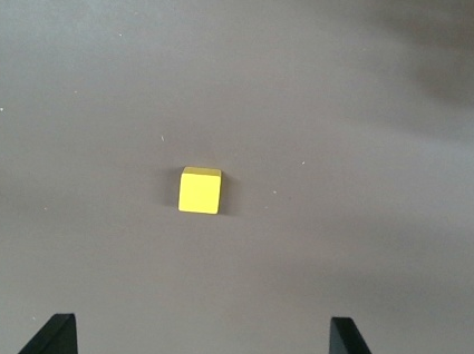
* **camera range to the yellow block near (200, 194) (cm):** 54.4
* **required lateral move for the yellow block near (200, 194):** left
